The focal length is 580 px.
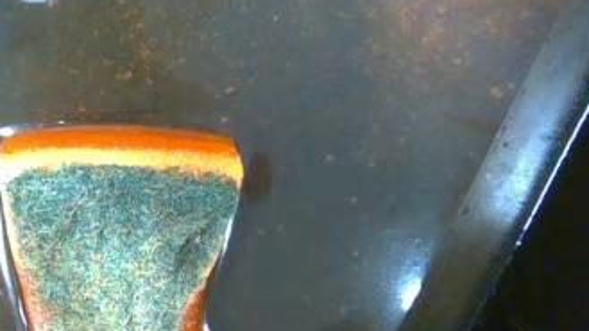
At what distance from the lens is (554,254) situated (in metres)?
0.176

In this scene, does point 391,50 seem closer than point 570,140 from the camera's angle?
Yes

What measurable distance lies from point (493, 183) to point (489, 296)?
0.035 m

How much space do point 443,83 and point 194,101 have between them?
2.73 inches

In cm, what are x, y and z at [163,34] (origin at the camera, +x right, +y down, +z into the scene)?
(-3.2, -3.2, 13.9)

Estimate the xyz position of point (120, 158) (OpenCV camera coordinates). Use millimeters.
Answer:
(-36, -2, 117)

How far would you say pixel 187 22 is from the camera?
5.50 inches

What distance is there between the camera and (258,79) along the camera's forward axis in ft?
0.490

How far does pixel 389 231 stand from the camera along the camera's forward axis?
17.3cm

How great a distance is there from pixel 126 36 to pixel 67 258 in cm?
5.4

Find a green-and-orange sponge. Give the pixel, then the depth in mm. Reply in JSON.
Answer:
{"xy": [115, 292], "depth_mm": 127}

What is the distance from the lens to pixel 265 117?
15.2 centimetres

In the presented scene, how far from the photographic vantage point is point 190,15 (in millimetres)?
140

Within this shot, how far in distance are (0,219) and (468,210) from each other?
0.129 meters

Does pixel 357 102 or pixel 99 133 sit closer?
pixel 99 133

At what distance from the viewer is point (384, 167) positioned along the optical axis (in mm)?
167

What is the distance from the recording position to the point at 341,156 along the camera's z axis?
0.162 m

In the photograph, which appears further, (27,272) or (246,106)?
(246,106)
